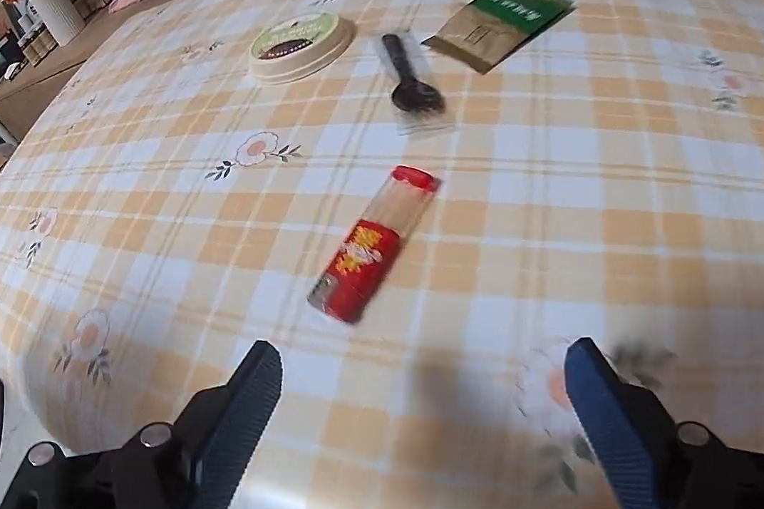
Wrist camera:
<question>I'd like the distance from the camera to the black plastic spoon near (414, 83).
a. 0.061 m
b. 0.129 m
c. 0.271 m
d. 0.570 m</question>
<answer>c</answer>
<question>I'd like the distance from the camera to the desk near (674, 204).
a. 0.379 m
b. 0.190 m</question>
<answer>b</answer>
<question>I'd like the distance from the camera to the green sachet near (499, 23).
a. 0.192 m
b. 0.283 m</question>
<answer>b</answer>
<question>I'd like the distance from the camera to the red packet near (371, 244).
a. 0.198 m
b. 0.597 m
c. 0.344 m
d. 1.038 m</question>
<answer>a</answer>
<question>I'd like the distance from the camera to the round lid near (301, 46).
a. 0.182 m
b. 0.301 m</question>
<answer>b</answer>
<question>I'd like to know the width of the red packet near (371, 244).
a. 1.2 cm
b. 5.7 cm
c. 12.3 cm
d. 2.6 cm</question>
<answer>d</answer>
